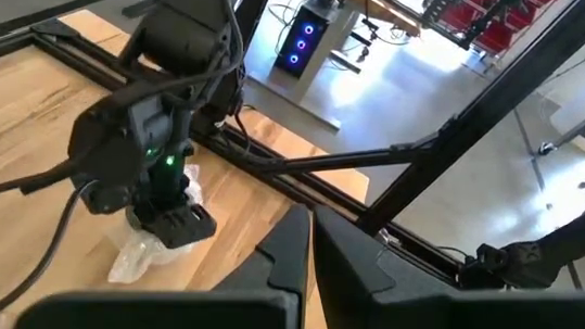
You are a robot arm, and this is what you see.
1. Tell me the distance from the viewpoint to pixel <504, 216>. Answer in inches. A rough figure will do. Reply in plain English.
Seen from the camera, pixel <504, 216> lies at a depth of 97 in.
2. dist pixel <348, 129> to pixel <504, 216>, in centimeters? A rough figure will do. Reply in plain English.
Between pixel <348, 129> and pixel <504, 216>, the distance is 125 cm.
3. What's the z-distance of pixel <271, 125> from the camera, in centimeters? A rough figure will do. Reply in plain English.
From the viewpoint of this photo, pixel <271, 125> is 78 cm away.
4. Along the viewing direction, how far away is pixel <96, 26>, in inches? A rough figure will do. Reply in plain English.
Along the camera's viewing axis, pixel <96, 26> is 30 in out.
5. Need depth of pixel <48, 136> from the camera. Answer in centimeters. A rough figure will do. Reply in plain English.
The camera sees pixel <48, 136> at a depth of 54 cm.
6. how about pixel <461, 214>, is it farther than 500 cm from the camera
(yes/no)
No
